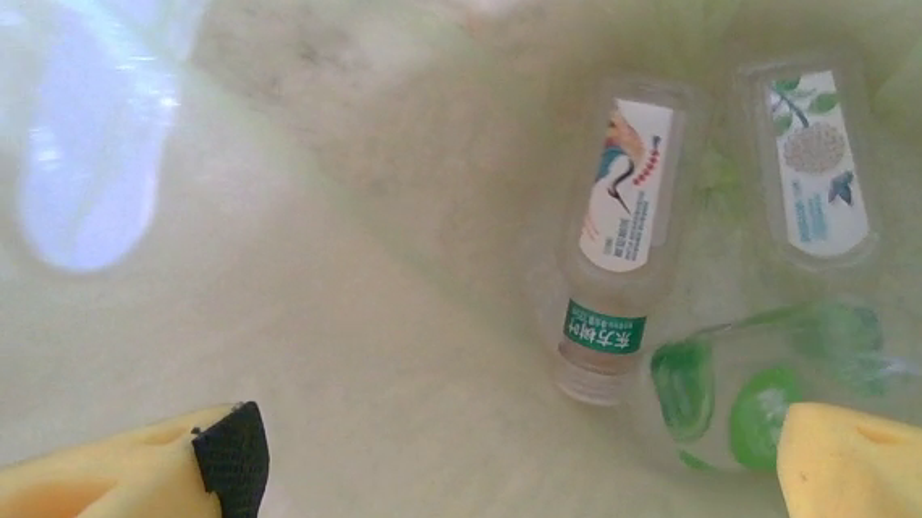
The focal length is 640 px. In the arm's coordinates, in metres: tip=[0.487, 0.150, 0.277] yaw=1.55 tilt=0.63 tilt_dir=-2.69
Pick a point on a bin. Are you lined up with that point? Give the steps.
Bin: at (321, 164)
Going straight down, the gripper lands at: (668, 310)
Error right in the picture ≈ -0.082 m
Error up in the picture ≈ 0.053 m
Picture right, in the arm's axes = (cos(yaw), sin(yaw)) = (cos(1.55), sin(1.55)) = (0.021, 1.000)
Picture up, in the arm's axes = (-sin(yaw), cos(yaw)) = (-1.000, 0.021)
Move = error right * picture right + error up * picture up = -0.082 * (0.021, 1.000) + 0.053 * (-1.000, 0.021) = (-0.055, -0.081) m
Target = tip + move = (0.487, 0.150) + (-0.055, -0.081) = (0.432, 0.069) m
Distance to move = sqrt((-0.055)^2 + (-0.081)^2) = 0.098 m
Lined up (within 0.02 m)? 0.098 >= 0.02, so no
